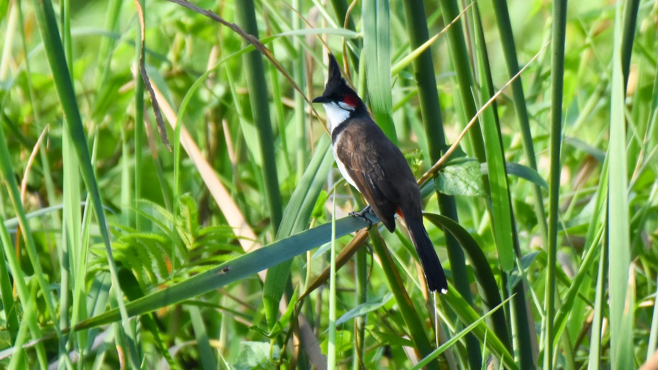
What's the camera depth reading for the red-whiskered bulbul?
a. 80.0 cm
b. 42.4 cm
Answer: a.
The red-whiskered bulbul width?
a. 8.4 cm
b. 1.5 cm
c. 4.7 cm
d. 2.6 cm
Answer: c.
